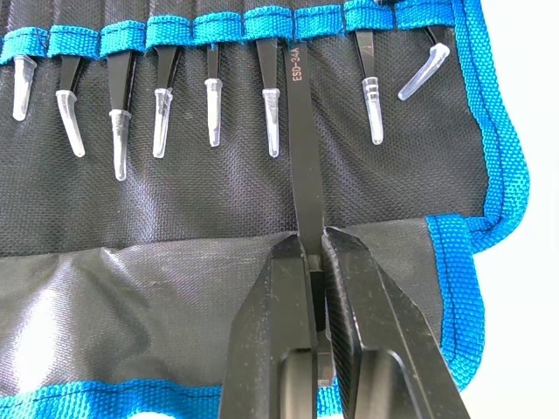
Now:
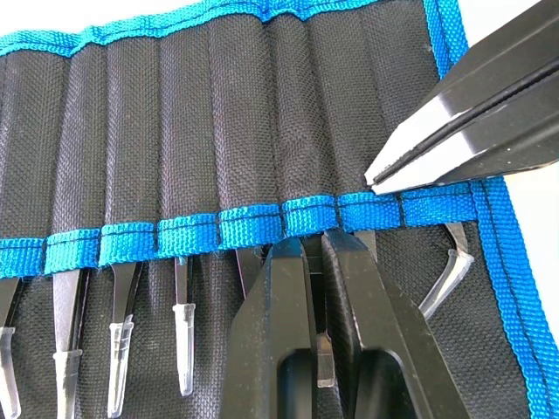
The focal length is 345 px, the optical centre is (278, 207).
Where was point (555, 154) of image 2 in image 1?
out of view
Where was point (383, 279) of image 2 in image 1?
on the gripper
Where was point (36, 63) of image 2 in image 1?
out of view
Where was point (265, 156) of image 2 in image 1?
out of view
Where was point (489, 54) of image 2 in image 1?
out of view
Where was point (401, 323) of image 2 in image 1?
on the gripper
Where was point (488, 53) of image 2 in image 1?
out of view
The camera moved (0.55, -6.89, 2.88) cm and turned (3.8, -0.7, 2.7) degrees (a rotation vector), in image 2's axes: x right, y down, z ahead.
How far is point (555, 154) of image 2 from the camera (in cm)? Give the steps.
Same point in image 1: out of view, so can't triangulate
Depth by eye ≈ 8.0 cm
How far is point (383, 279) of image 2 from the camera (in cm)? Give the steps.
Same point in image 1: it moves with the camera, so can't triangulate
Depth by eye ≈ 6.8 cm
